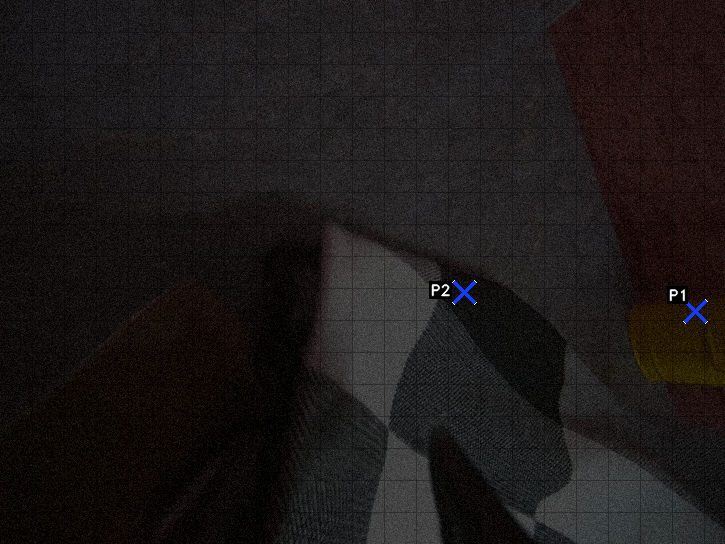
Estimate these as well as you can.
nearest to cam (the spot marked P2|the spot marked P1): spot marked P2
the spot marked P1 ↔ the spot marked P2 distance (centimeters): 32.9
